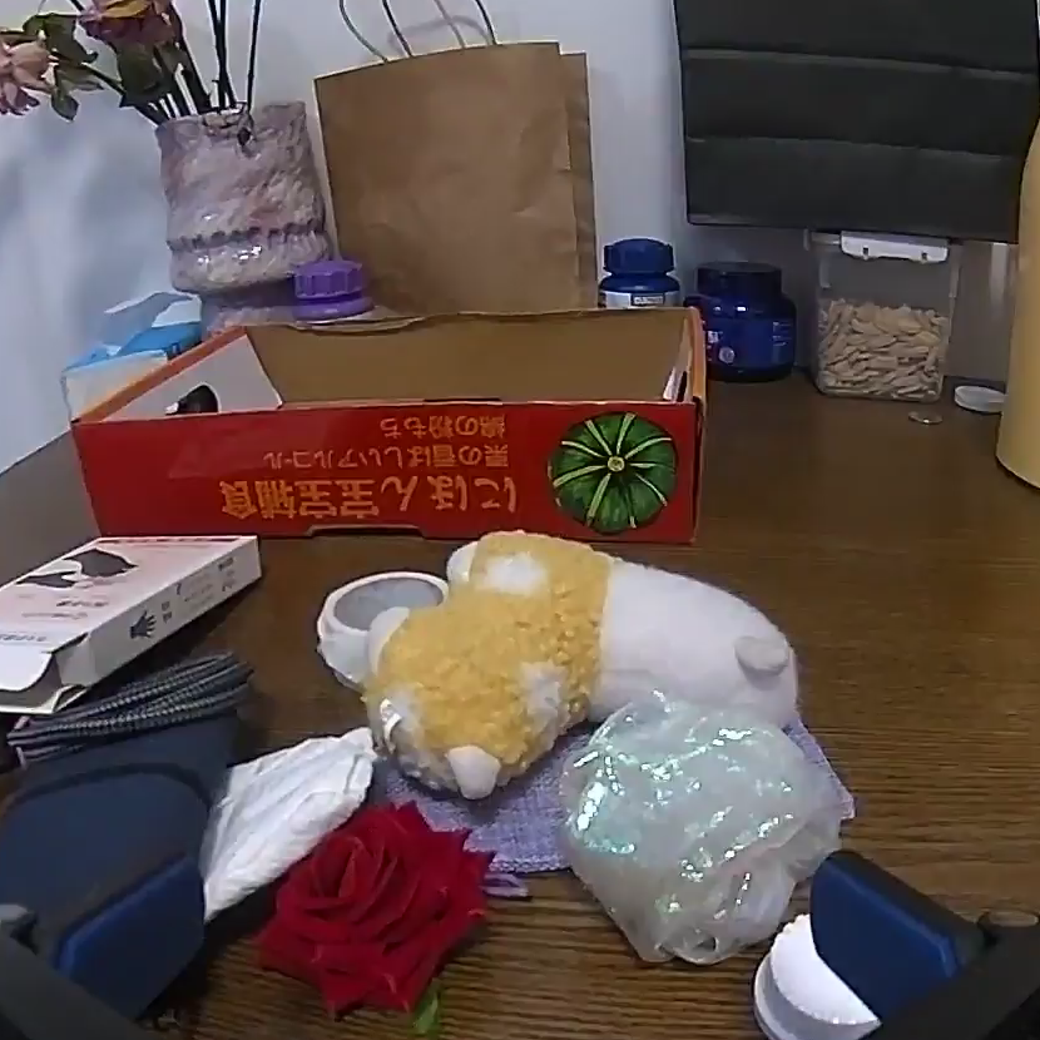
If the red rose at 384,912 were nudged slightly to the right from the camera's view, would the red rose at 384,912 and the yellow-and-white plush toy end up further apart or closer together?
Closer together.
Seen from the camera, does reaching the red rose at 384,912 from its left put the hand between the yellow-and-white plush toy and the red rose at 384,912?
No.
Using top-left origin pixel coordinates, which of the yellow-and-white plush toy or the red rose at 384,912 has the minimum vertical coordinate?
The yellow-and-white plush toy.
